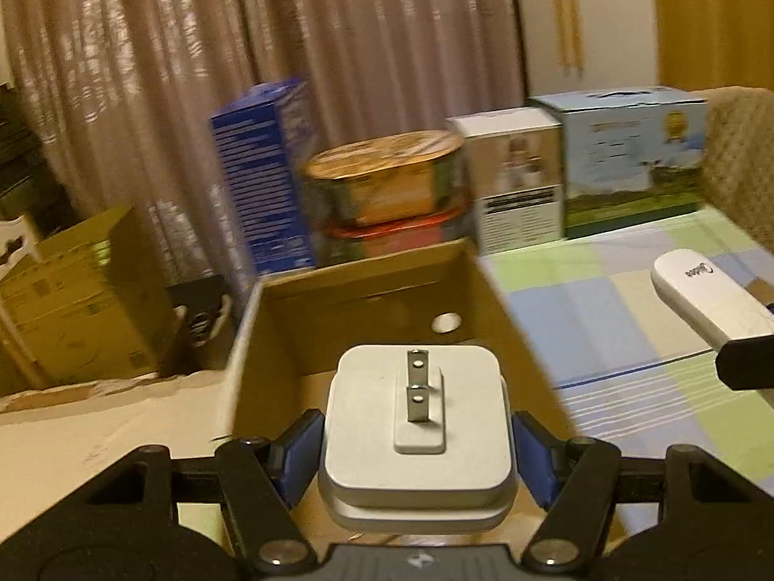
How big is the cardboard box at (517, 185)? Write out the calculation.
Physical size ≈ 20.1 cm
Endpoints: (502, 110), (529, 245)
Size in pixels = √((529 − 502)² + (245 − 110)²) = 138 px
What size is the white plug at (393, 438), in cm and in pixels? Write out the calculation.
Physical size ≈ 5.4 cm
Endpoints: (324, 438), (511, 440)
Size in pixels = √((511 − 324)² + (440 − 438)²) = 187 px
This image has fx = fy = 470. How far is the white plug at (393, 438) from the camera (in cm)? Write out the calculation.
Depth = focal length × physical size / size in pixels = 470 × 5.4 / 187 = 13.6 cm
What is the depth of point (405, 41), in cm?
133.3
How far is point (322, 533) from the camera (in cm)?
34.2
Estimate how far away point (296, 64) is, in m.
1.311
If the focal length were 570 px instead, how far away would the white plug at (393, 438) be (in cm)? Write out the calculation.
Depth = focal length × physical size / size in pixels = 570 × 5.4 / 187 = 16.5 cm
